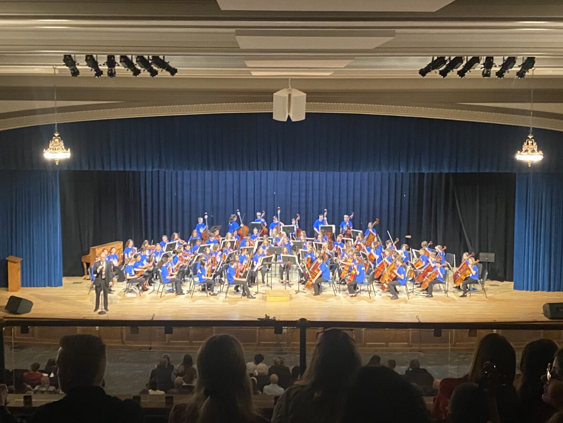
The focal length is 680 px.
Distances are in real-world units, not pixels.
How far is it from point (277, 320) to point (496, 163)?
30.7 feet

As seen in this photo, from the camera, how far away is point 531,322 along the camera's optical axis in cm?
240

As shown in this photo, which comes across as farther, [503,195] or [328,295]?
[503,195]

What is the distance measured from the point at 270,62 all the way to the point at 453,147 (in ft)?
21.1

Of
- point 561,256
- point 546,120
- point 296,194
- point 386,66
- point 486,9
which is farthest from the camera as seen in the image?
point 296,194

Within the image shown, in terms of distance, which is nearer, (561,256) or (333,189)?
(561,256)

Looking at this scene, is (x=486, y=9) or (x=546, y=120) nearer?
(x=486, y=9)

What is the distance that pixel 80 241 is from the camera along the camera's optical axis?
42.9ft

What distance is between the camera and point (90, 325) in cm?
225

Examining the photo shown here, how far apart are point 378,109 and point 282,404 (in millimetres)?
8079

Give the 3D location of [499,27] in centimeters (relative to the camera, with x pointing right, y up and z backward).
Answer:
(122, 104, -382)

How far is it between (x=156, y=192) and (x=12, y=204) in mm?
3044

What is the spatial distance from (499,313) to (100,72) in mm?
6474

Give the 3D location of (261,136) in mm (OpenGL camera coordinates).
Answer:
(-344, 1254, -11289)

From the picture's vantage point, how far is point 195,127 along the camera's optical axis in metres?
11.1

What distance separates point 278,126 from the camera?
11.3 metres

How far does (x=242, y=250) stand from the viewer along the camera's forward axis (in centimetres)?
1126

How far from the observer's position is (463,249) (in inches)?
536

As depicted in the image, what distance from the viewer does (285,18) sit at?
329cm

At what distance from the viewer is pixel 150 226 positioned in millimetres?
13744

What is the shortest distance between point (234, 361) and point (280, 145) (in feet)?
30.5

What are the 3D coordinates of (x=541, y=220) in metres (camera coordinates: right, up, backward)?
(4.42, -0.14, -11.68)

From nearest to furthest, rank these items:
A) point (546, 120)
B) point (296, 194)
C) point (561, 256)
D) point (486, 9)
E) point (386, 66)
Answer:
point (486, 9) < point (386, 66) < point (546, 120) < point (561, 256) < point (296, 194)
